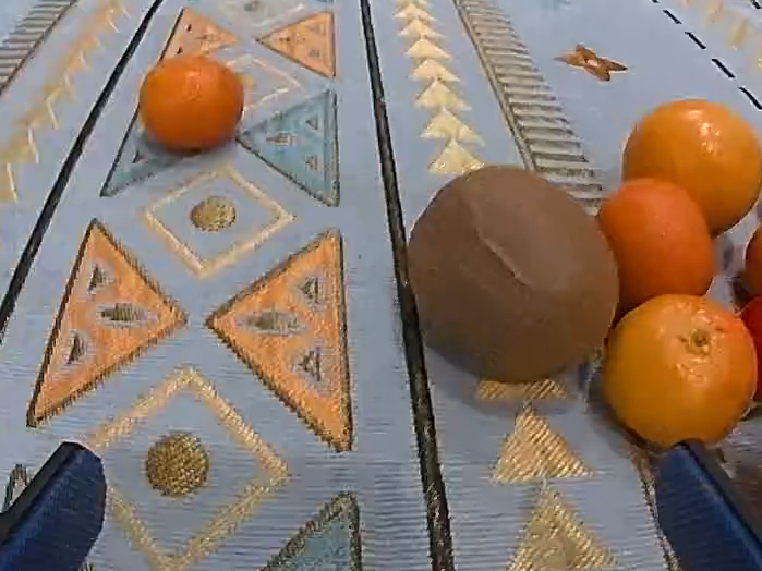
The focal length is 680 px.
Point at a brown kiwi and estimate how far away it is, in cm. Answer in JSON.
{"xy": [511, 267], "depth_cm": 16.7}
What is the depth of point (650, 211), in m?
0.190
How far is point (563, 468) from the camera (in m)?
0.169
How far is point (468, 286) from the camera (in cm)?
17.1
